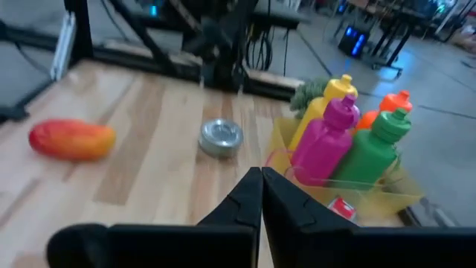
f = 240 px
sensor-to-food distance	0.362 m
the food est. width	0.064 m
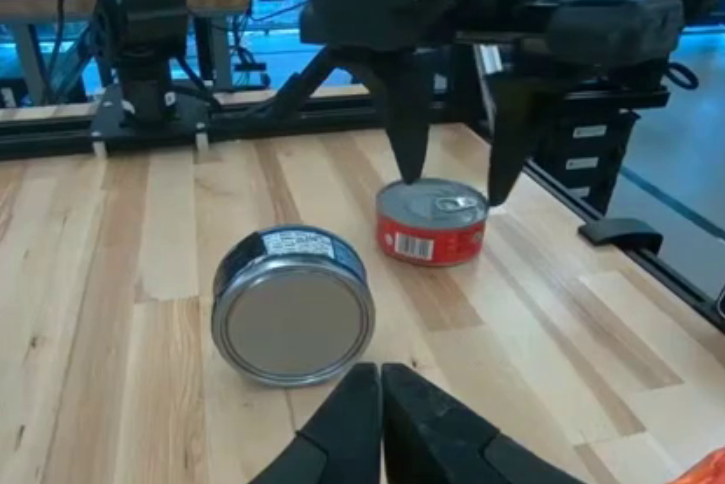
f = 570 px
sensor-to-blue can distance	0.279 m
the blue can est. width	0.079 m
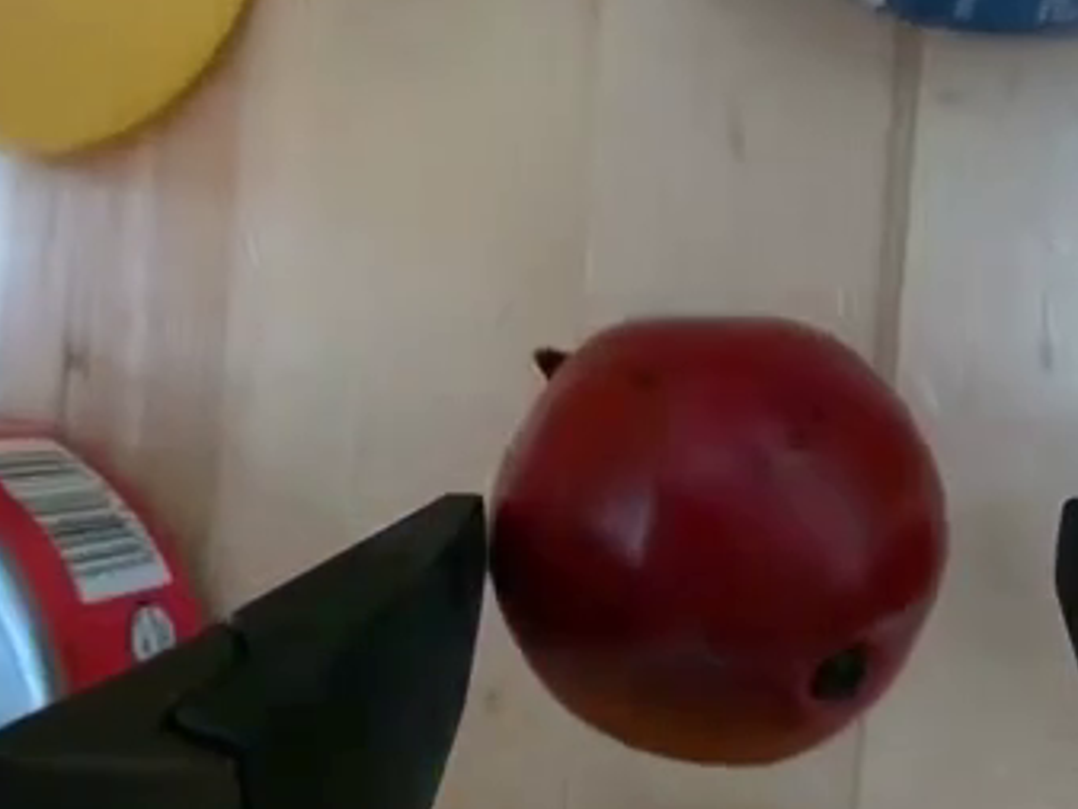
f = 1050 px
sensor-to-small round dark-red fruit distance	0.090 m
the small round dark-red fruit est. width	0.044 m
